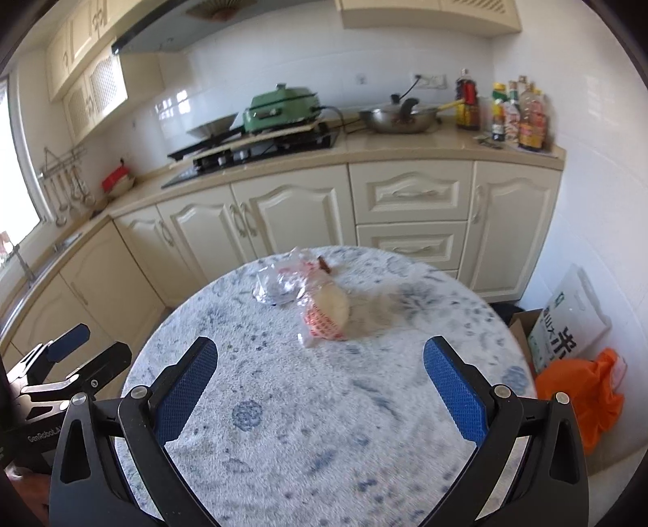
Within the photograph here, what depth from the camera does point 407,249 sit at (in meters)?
0.87

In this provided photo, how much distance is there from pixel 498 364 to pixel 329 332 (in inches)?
8.36

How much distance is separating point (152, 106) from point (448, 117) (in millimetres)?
1710

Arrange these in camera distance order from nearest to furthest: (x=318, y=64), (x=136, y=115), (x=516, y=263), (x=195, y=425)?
(x=195, y=425) < (x=516, y=263) < (x=318, y=64) < (x=136, y=115)

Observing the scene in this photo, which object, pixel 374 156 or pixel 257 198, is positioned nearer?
pixel 374 156

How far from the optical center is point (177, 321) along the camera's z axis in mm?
381

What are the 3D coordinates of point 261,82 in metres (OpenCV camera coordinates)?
(-0.291, -0.937, 0.999)

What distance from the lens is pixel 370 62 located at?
2.864 ft

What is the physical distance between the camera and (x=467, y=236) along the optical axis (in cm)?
78.4

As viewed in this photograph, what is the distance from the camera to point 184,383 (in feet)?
0.26

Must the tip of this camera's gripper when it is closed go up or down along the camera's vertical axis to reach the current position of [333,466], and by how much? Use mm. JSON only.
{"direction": "down", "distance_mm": 154}

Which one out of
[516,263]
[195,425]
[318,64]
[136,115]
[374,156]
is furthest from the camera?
[136,115]

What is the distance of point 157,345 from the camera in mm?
342

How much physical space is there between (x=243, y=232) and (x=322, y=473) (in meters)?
0.87

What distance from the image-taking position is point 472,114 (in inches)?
30.41

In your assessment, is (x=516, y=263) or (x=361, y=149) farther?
(x=516, y=263)

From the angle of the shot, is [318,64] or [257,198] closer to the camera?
[257,198]

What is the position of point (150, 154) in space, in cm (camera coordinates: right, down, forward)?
(-114.7, -76.5, 130.0)

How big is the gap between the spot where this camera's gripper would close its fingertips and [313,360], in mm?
173

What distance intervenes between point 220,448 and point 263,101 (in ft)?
2.98

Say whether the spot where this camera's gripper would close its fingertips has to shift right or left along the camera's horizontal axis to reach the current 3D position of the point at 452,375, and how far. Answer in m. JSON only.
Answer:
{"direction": "right", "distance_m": 0.050}

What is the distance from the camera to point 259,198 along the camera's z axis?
81.8cm

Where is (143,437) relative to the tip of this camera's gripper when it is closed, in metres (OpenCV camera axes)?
(-0.048, 0.010, -0.086)

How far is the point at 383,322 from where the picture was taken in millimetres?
308

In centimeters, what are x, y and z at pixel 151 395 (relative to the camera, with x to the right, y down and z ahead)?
(-5.7, 4.4, 6.3)

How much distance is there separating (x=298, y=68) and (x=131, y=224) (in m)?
1.13

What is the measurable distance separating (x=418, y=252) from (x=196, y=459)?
34.70 inches
